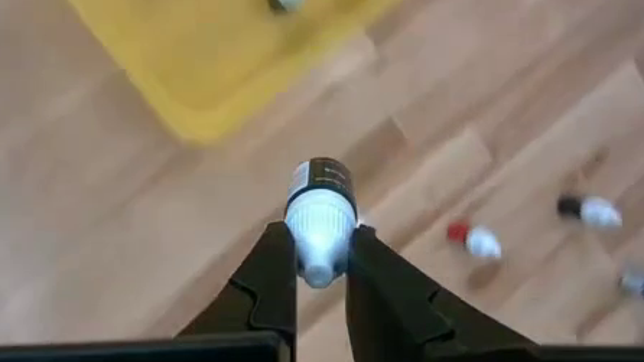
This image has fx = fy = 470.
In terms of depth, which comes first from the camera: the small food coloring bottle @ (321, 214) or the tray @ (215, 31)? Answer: small food coloring bottle
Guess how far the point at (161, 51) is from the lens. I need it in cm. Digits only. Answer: 28.4
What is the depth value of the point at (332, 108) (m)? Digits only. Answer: 0.323
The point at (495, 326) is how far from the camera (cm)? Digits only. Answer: 6.6
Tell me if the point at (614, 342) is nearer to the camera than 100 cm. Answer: Yes.
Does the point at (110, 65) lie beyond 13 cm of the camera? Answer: Yes.
